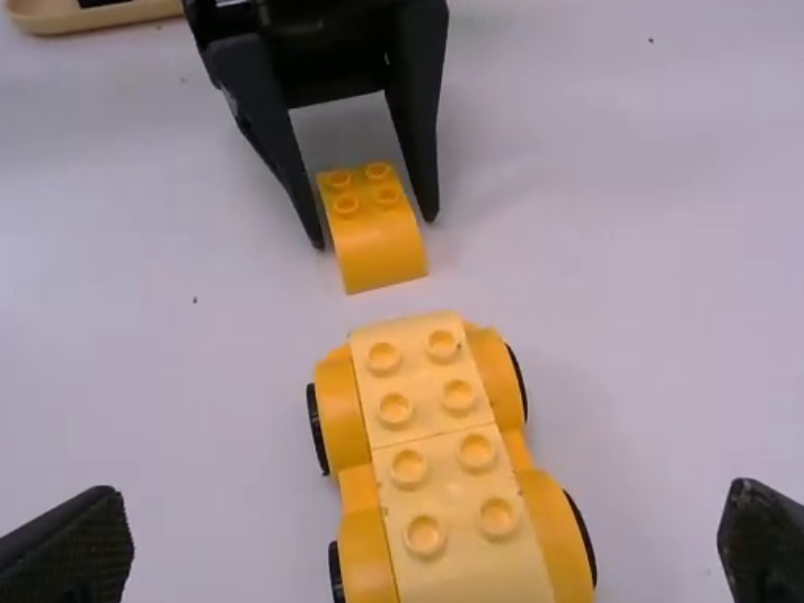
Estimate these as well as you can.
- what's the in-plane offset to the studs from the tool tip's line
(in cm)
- right 0.1 cm, down 3.4 cm
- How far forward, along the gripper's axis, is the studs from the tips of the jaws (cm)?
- 2.8 cm
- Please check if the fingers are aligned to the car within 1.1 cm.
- nope
